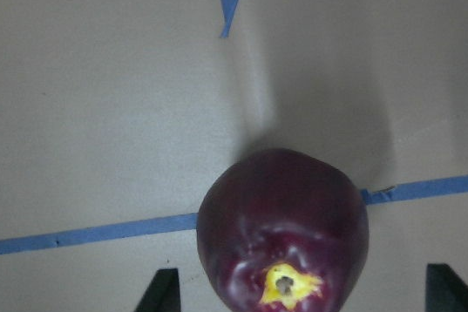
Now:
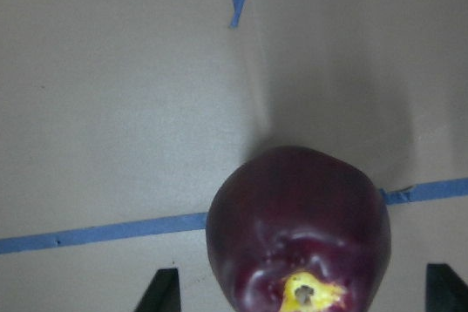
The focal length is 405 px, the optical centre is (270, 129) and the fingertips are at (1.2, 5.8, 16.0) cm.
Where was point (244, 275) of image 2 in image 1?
[229, 267]
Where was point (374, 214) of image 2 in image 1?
[352, 210]
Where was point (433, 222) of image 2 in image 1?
[413, 220]
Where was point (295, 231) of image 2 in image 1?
[275, 225]
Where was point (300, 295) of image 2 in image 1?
[280, 286]
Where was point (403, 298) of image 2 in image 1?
[388, 293]
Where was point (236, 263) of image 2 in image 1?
[222, 256]
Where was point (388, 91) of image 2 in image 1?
[370, 97]
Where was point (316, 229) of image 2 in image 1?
[295, 223]
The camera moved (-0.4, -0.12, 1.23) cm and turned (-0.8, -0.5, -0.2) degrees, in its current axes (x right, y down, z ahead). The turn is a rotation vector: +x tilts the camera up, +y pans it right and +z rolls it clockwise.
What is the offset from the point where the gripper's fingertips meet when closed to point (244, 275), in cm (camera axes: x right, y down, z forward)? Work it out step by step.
Match in image 1: (229, 267)
Lens distortion: small
With the camera's turn undone = (229, 267) rotated by (0.8, 0.5, 0.2) degrees = (232, 260)
Disparity in y = 260 - 275 = -15 px
Pixels from centre = 260 - 129 = 131 px
Depth = (focal length × move down - pixels from centre × move ahead) / disparity = (405 × (-0.12) - 131 × 1.23) / (-15) = (-48.6 - 161.13) / (-15) = -209.73 / (-15) = 14.0 cm
Right of the camera = (x - centre x) × depth / focal length = (244 - 270) × 14.0 / 405 = -0.9 cm
Down from the camera = (y - centre y) × depth / focal length = (275 - 129) × 14.0 / 405 = 5.0 cm
Offset = (right, down, depth) - fingertips = (-0.9, 5.0, 14.0) - (1.2, 5.8, 16.0) = (-2.1, -0.8, -2.0) cm
Between the fingers? maybe
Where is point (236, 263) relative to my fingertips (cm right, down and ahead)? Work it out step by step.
Match in image 1: (222, 256)
Lens distortion: small, but there's too little parallax to triangulate reliably
Depth ≈ 15.1 cm
Right of the camera = (x - centre x) × depth / focal length = (236 - 270) × 15.1 / 405 = -1.3 cm
Down from the camera = (y - centre y) × depth / focal length = (263 - 129) × 15.1 / 405 = 5.0 cm
Offset = (right, down, depth) - fingertips = (-1.3, 5.0, 15.1) - (1.2, 5.8, 16.0) = (-2.5, -0.8, -0.9) cm
Between the fingers? maybe
